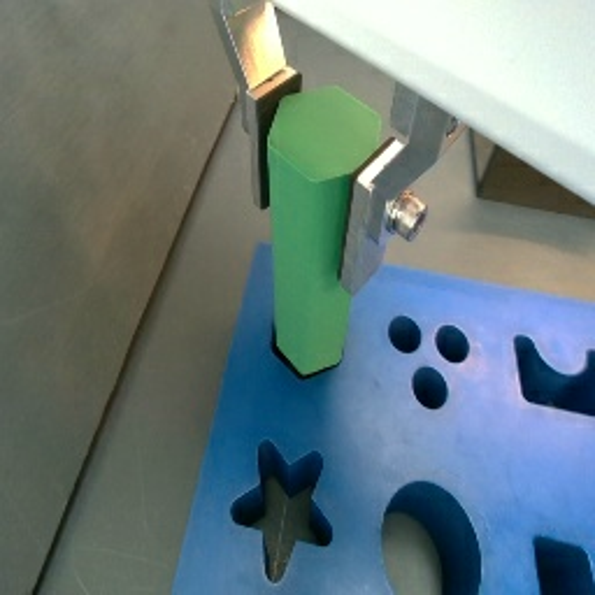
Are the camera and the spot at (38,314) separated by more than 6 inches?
Yes
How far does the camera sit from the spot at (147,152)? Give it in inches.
11.4
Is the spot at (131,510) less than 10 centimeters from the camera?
No
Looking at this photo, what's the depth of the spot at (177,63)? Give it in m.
0.328
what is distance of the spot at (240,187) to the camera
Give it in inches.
13.2
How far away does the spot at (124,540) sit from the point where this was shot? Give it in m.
0.204
